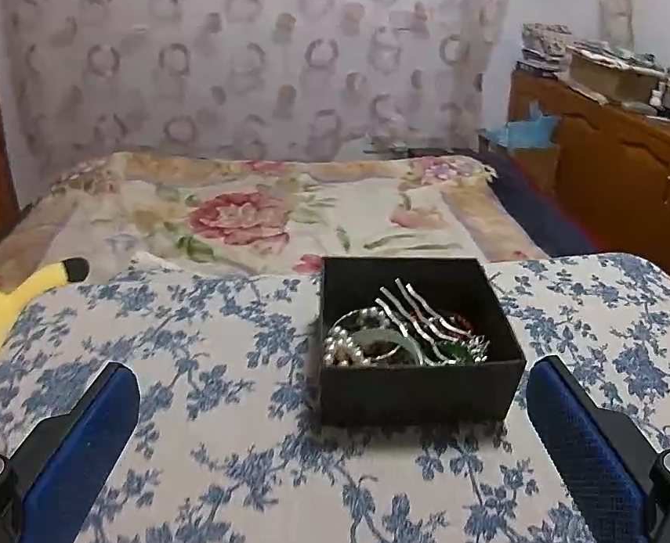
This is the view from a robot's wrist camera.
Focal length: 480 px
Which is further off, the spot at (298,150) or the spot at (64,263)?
spot at (298,150)

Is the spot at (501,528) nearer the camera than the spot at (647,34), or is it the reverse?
spot at (501,528)

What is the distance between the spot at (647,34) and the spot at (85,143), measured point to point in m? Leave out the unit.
2.63

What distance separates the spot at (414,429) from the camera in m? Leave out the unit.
0.31

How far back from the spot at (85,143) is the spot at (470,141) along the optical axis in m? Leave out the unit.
0.32

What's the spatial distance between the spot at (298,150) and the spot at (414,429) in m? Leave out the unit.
1.99

